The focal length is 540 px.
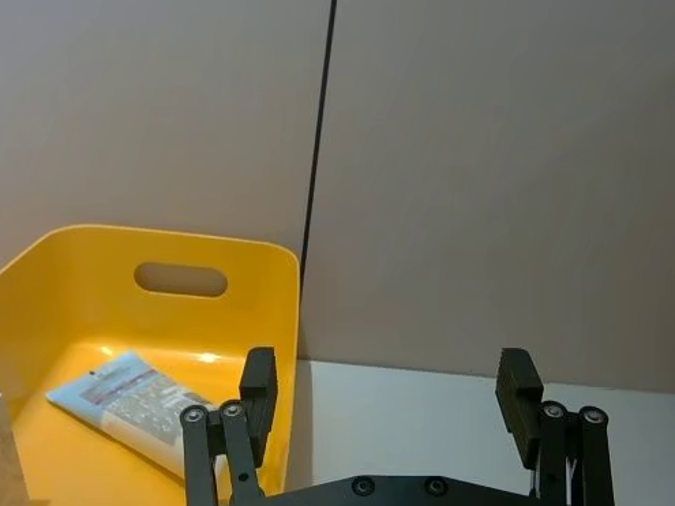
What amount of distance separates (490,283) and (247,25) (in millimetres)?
300

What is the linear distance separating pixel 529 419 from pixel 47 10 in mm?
420

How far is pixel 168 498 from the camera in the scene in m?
0.364

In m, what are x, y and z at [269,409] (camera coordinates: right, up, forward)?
(-0.020, -0.046, 0.156)

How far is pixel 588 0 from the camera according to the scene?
38.6 centimetres

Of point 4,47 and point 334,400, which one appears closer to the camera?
point 4,47

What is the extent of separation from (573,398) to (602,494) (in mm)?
445

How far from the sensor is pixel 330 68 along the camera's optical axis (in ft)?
1.340

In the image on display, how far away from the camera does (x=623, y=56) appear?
0.403 meters

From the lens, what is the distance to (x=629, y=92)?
1.361 ft

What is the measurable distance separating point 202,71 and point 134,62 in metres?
0.051

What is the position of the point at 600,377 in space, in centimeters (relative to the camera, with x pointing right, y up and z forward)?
(27.2, -12.8, 54.1)

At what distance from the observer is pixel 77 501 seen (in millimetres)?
356

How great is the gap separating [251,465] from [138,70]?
0.357m

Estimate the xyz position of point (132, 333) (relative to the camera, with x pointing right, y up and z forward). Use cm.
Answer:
(-18.6, -7.3, 49.3)

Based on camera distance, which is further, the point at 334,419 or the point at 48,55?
the point at 334,419

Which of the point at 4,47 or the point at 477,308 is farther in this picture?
the point at 477,308

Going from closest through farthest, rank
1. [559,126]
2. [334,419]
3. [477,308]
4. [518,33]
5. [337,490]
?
[337,490], [518,33], [559,126], [334,419], [477,308]

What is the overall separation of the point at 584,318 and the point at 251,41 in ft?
1.280

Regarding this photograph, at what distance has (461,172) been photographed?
0.445m

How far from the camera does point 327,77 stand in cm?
41.1

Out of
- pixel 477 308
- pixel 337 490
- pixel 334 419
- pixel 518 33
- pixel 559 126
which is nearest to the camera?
pixel 337 490

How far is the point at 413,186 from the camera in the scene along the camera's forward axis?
0.450 meters
